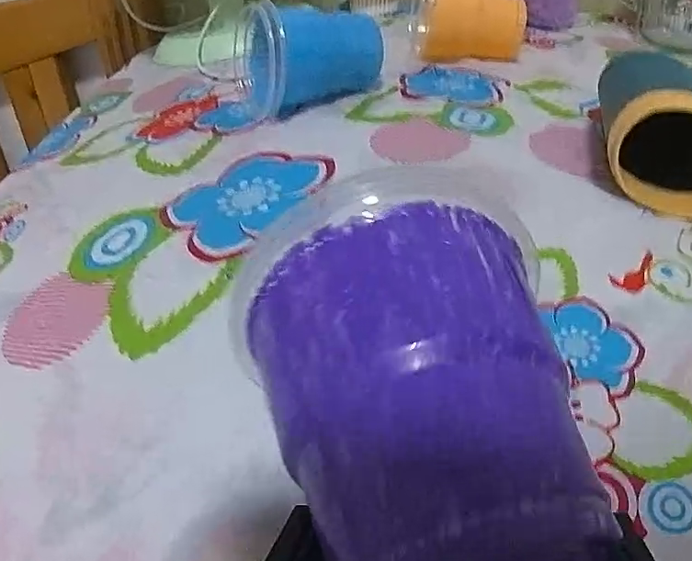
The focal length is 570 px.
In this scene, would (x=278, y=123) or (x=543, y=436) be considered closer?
(x=543, y=436)

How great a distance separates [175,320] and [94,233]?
99 millimetres

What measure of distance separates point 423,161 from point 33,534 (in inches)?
9.24

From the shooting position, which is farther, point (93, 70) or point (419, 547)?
point (93, 70)

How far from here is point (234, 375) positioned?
182mm

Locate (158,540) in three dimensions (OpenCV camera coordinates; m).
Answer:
(-0.054, 0.068, 0.138)

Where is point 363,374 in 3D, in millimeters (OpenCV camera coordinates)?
(3, 16, 96)

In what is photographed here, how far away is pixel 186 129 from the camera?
35.8 centimetres

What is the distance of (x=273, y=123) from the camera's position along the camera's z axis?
1.121 ft

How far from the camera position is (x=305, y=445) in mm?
99

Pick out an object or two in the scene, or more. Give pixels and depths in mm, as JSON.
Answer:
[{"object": "table", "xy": [175, 430], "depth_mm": 167}, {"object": "blue cup", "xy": [318, 60], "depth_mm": 323}, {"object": "orange cup", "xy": [474, 18], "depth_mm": 374}, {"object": "purple cup", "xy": [424, 420], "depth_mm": 88}, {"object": "dark green tumbler", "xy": [672, 145], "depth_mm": 254}]

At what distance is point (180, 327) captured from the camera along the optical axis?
20.5cm

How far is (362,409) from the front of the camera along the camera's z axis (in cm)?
9.3

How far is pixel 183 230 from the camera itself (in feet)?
0.84

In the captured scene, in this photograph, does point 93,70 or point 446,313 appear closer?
point 446,313

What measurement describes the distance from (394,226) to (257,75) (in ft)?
0.96

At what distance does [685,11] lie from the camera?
422 millimetres

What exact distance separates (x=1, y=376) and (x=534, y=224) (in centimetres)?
23.1
